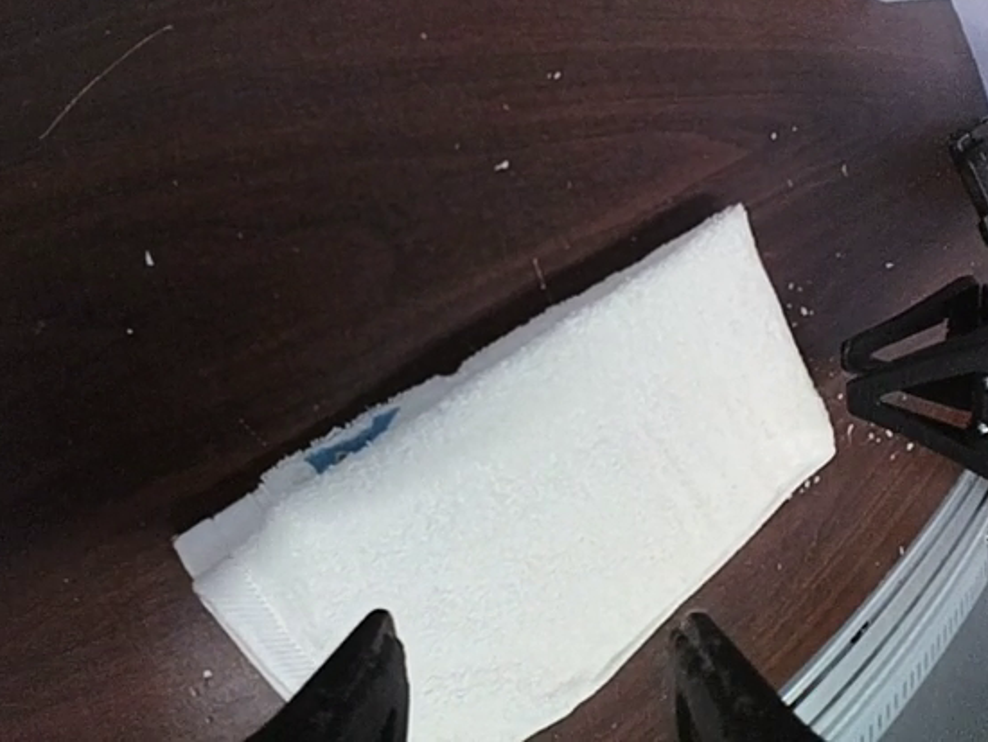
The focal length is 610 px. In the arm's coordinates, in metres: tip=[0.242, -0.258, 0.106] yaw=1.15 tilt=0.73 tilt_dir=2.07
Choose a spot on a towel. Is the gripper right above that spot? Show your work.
Towel: at (534, 507)
Going straight down, the gripper lands at: (393, 538)
Error right in the image ≈ 0.050 m
Error up in the image ≈ 0.007 m
Image right, in the arm's axes = (cos(yaw), sin(yaw)) = (cos(1.15), sin(1.15)) = (0.408, 0.913)
Image up, in the arm's axes = (-sin(yaw), cos(yaw)) = (-0.913, 0.408)
Move = error right × image right + error up × image up = 0.050 × (0.408, 0.913) + 0.007 × (-0.913, 0.408) = (0.014, 0.049) m
New position = tip + move = (0.242, -0.258) + (0.014, 0.049) = (0.256, -0.209) m
Length of the move = √(0.014² + 0.049²) = 0.051 m
Lined up (within 0.02 m)? 0.051 ≥ 0.02, so no
